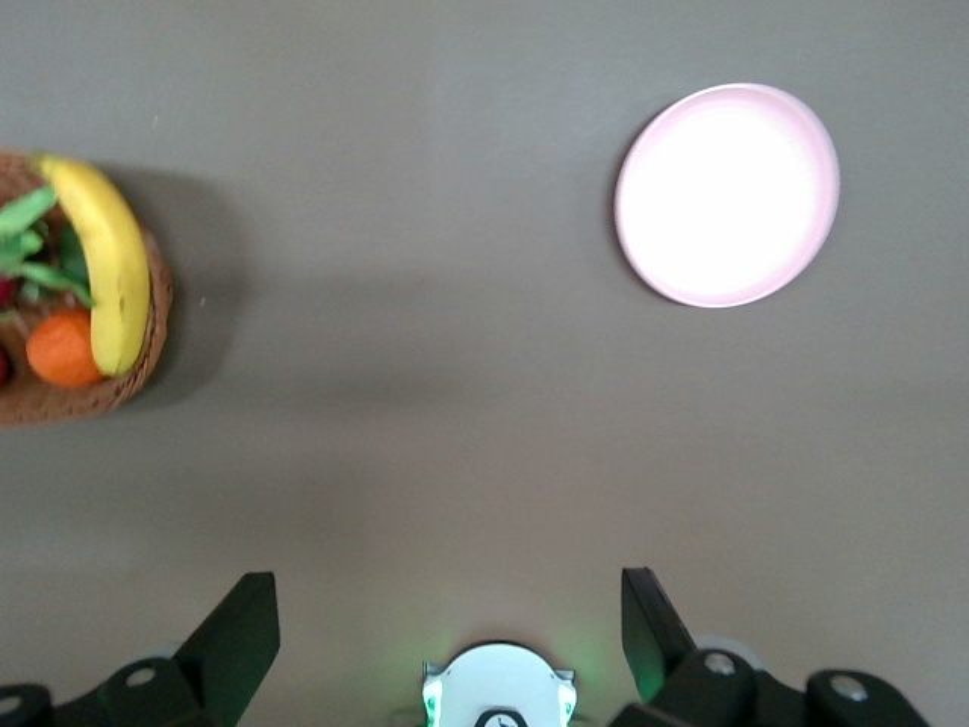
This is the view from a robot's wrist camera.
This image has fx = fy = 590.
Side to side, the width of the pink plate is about 202 millimetres.
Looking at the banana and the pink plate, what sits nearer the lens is the banana.
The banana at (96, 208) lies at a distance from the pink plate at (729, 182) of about 545 millimetres.
